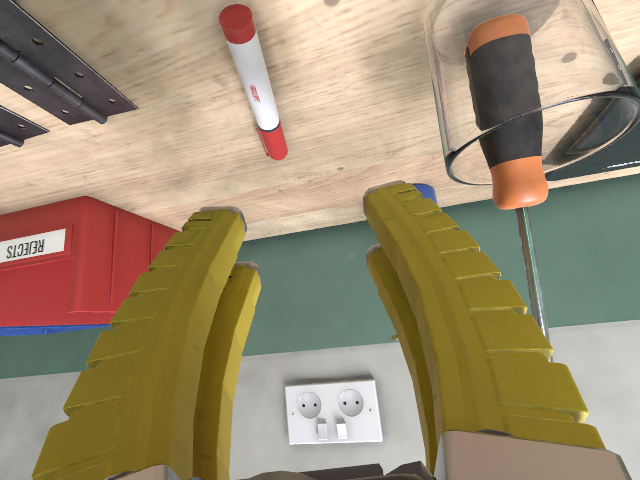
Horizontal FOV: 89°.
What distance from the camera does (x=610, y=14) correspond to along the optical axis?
0.198m

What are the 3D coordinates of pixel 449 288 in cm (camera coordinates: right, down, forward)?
(3.3, 1.2, 8.3)

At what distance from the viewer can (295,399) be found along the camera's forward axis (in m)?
0.521

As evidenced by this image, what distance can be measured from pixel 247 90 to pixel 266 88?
1.2cm

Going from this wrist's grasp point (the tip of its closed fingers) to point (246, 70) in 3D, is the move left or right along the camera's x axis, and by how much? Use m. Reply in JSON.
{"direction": "left", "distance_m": 0.037}

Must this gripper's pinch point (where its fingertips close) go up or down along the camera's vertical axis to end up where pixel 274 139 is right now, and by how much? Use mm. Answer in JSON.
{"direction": "up", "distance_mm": 81}

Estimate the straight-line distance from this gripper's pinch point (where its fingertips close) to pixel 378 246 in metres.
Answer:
0.032

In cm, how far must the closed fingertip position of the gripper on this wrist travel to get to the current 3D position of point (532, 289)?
12.6

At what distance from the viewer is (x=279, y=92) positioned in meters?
0.233

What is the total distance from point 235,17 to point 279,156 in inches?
4.95

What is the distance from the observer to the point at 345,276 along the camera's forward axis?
0.553m

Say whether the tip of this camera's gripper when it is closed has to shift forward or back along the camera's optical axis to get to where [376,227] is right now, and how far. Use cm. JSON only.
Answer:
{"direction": "back", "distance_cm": 2.2}

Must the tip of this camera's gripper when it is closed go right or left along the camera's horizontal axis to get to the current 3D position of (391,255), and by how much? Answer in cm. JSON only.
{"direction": "right", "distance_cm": 2.9}

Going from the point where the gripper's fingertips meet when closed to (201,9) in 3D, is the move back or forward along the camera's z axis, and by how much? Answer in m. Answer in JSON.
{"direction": "forward", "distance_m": 0.022}

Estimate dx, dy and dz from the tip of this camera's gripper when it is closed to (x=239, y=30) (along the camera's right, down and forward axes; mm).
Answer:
(-35, -106, 17)

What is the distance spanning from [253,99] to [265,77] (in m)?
0.018

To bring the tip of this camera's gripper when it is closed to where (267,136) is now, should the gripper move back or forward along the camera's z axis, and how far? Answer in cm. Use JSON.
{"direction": "forward", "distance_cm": 10.7}

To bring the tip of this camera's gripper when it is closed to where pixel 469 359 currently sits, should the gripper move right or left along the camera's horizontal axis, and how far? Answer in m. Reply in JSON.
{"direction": "right", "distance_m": 0.035}

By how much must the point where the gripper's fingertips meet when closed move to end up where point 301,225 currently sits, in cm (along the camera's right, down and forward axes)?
(-2.6, -2.6, 39.7)

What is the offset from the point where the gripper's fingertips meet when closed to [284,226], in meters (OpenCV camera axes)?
(-0.053, -0.024, 0.392)
